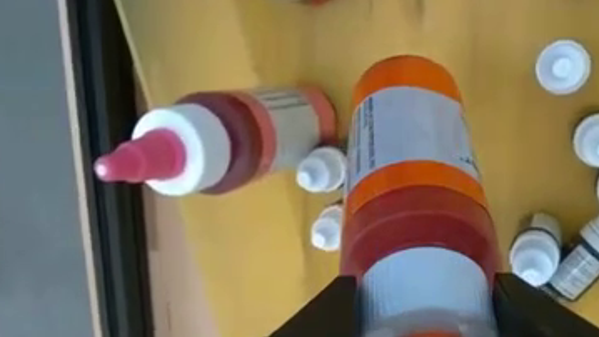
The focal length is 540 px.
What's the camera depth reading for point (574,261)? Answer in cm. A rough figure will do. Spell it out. Nineteen centimetres.
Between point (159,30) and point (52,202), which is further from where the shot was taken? Point (52,202).
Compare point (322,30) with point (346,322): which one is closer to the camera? Point (346,322).
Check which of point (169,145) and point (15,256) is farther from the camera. Point (15,256).
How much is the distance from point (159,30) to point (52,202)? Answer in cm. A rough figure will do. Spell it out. One hundred thirty centimetres.
